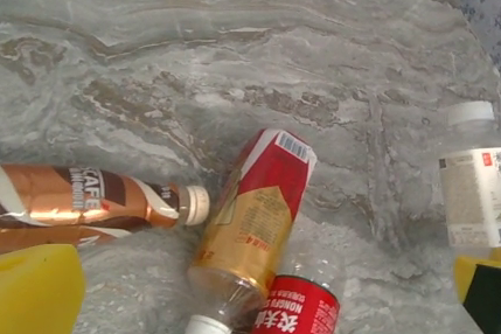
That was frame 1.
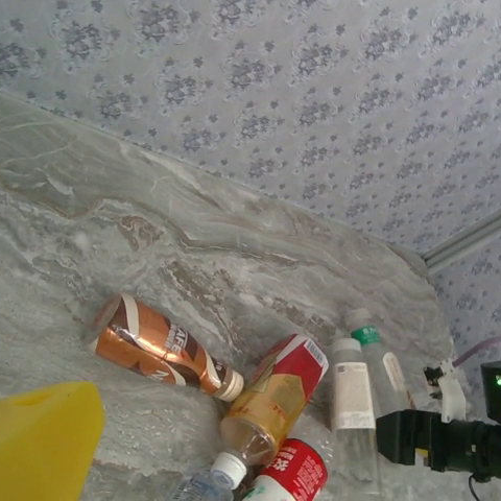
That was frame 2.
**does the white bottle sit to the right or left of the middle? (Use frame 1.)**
right

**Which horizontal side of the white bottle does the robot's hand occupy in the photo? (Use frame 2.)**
left

